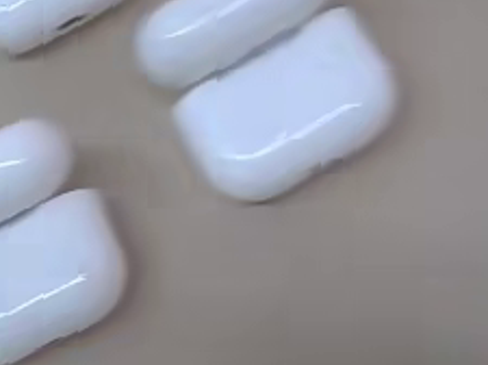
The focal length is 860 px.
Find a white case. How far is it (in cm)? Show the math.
Position in the image: (265, 124)
Endpoints: (198, 164), (383, 58)
Size in the image = sqrt((383 - 198)^2 + (164 - 58)^2) = 213 px
Actual size ≈ 4.8 cm
Distance from the camera = focal length * actual size / size in the image = 860 * 4.8 / 213 = 19.4 cm
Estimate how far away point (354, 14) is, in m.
0.206
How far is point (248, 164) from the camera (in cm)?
19.8
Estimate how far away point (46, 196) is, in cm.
21.0
